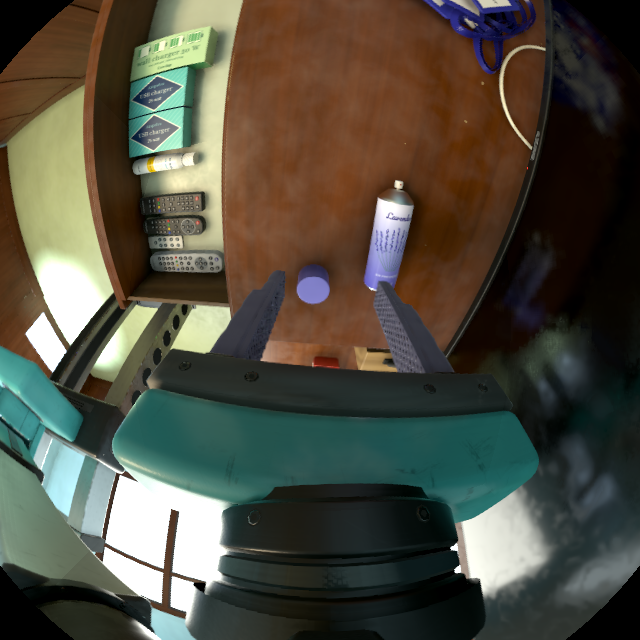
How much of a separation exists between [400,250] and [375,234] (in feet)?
0.126

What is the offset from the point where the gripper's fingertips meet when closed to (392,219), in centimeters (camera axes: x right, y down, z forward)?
(7.7, -9.3, 5.9)

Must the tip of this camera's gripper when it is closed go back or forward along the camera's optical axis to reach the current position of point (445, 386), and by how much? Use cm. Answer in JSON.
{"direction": "back", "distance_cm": 13.1}

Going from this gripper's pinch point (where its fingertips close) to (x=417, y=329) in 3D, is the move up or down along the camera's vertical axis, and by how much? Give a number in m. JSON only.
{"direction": "down", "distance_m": 0.033}

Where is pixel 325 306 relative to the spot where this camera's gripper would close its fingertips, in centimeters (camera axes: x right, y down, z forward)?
(0.0, 0.5, 19.7)

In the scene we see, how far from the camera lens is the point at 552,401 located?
161 millimetres

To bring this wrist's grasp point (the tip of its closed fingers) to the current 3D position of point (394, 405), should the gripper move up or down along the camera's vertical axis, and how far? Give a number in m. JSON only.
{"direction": "down", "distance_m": 0.053}

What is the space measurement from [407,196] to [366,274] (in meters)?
0.124

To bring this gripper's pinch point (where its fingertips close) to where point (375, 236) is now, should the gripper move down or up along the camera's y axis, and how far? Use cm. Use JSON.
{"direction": "up", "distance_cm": 8.0}

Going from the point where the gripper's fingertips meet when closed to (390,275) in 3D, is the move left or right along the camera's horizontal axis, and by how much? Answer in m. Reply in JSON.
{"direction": "right", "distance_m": 0.086}

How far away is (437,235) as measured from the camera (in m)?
0.320

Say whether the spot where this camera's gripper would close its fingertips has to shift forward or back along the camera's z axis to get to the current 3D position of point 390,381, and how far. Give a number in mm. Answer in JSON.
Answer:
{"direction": "back", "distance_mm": 130}

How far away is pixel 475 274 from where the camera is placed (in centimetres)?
36.2

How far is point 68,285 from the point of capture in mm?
1198

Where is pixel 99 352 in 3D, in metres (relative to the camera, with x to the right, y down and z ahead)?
(-0.946, 0.139, 0.733)

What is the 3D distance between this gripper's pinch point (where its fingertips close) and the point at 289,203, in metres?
0.160

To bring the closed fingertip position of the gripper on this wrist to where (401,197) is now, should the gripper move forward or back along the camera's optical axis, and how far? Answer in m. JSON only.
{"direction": "forward", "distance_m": 0.044}

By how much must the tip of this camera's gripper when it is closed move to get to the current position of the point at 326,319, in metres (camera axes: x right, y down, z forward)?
(0.002, 0.026, 0.215)

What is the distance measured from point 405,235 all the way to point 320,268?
130 millimetres

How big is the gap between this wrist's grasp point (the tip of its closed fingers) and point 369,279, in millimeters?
141
